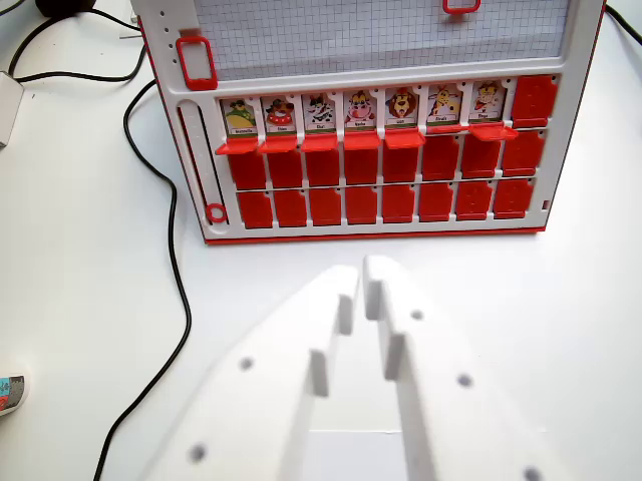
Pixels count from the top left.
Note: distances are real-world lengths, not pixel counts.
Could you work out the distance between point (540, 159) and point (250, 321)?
Best guess: 26.8 centimeters.
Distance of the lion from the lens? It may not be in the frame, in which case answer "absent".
The lion sits about 26.1 centimeters away.
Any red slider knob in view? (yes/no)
Yes.
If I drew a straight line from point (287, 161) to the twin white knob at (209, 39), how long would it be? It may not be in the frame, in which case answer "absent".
absent
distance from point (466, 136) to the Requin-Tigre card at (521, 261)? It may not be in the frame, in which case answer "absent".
absent
